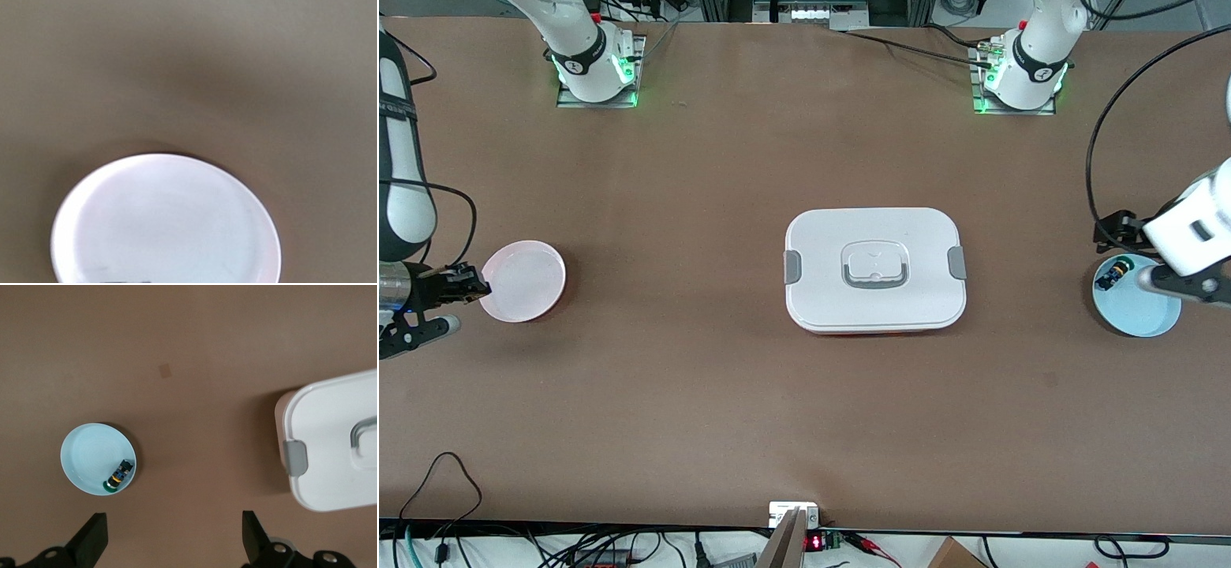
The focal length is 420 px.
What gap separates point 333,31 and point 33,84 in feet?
0.71

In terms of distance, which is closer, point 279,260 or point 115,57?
point 115,57

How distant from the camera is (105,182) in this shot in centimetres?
32.8

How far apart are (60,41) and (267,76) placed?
0.15 metres

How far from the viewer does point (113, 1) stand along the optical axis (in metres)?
0.29

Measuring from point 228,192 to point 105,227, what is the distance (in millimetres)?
106

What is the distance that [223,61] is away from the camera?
0.30 meters

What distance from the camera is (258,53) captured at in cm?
30.0

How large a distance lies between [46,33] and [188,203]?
0.550ft

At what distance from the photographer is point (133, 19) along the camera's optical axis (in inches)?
11.64

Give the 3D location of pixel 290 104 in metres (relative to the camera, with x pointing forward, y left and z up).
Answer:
(0.309, -0.073, 0.026)

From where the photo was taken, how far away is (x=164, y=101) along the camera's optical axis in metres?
0.31

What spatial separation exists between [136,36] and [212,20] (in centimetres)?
5.4

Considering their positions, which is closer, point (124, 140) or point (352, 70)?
point (352, 70)

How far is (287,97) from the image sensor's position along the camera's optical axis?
308mm

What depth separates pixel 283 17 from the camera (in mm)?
292

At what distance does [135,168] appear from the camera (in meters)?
0.32

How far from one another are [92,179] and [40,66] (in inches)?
3.70

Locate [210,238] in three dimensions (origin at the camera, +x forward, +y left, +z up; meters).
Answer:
(0.341, -0.017, -0.078)

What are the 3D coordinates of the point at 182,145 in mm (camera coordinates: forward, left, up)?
(322, 5, -3)
